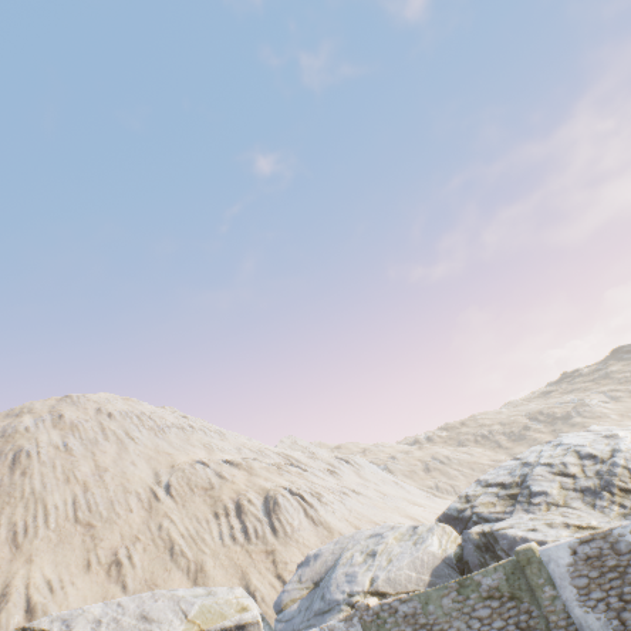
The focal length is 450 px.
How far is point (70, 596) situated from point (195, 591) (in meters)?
22.3

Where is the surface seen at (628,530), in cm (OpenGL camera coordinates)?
(929, -648, -1289)

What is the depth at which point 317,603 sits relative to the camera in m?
19.1

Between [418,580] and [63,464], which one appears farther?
[63,464]

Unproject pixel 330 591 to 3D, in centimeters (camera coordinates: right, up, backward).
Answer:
(65, -1226, -1895)

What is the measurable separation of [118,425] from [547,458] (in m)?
68.3

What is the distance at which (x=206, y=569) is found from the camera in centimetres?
3910

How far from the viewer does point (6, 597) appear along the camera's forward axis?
117ft

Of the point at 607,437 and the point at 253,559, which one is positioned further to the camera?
the point at 253,559

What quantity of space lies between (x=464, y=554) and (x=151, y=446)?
61399 mm

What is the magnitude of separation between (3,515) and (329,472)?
46.0 metres

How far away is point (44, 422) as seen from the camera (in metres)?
71.4

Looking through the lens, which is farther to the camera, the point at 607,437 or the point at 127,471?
the point at 127,471

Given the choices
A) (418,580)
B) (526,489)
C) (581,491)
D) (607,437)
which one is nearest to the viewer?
(418,580)

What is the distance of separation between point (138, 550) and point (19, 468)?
25.5 meters

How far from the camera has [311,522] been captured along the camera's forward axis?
148 feet

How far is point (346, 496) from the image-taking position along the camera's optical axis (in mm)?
55360

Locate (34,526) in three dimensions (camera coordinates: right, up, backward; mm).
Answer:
(-29486, -22563, -46329)

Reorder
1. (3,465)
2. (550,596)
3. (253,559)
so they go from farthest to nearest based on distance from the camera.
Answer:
(3,465)
(253,559)
(550,596)

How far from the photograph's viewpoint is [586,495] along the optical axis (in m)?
19.7

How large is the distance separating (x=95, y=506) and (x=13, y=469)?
1551cm

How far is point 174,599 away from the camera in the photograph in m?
20.9

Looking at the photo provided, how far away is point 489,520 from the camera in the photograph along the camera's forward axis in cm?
2096
